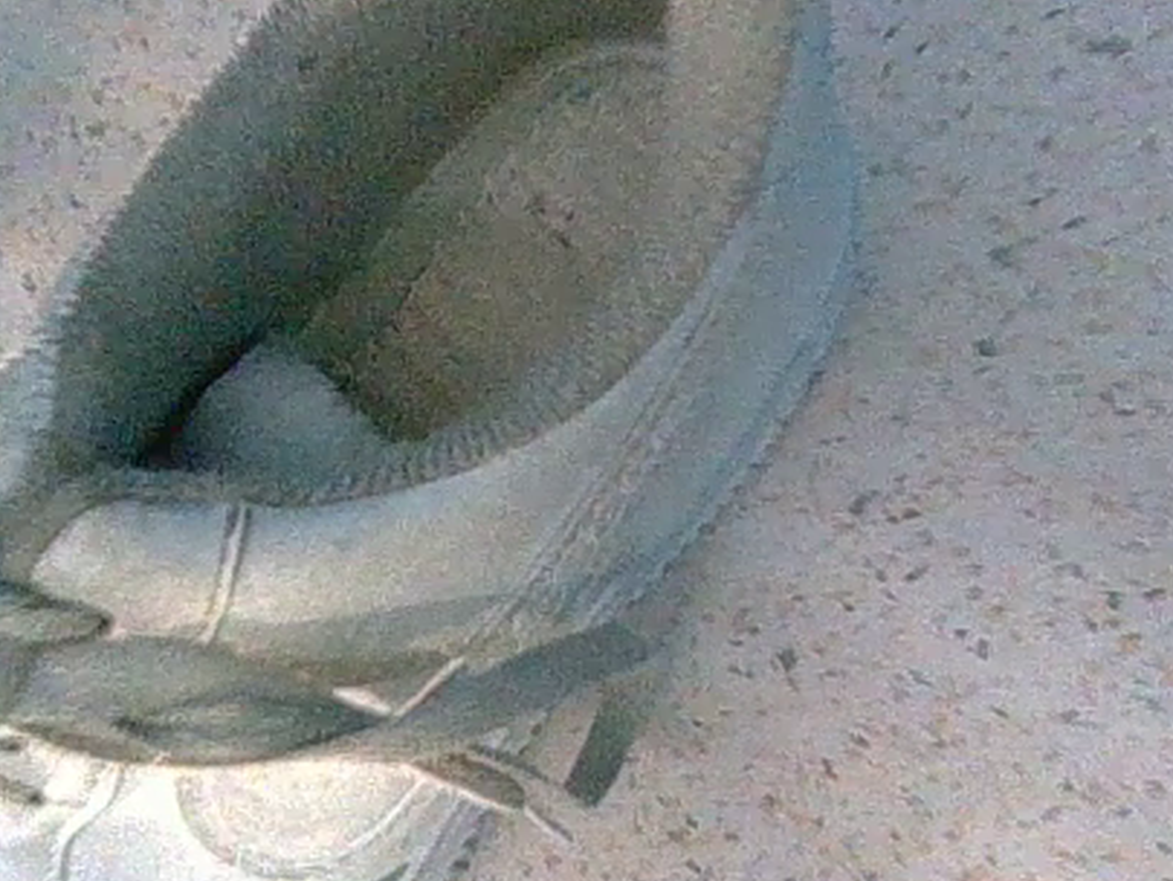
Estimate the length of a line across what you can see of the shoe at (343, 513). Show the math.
Real size ≈ 7.8 cm
Opposite edges: (81, 258), (546, 710)
Apparent size = sqrt((546 - 81)^2 + (710 - 258)^2) = 648 px
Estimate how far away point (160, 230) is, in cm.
13.4
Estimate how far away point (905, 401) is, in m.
0.21
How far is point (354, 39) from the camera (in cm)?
13.6
